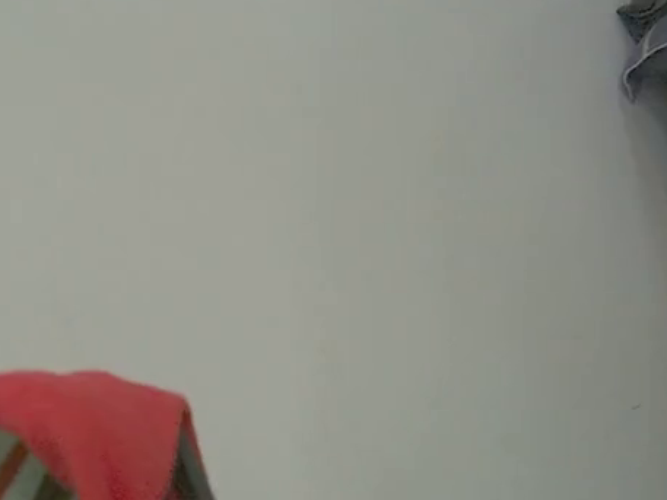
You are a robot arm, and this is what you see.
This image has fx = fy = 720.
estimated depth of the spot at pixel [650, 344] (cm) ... 94
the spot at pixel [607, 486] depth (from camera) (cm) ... 84
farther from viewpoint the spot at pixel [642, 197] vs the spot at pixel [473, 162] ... spot at pixel [642, 197]
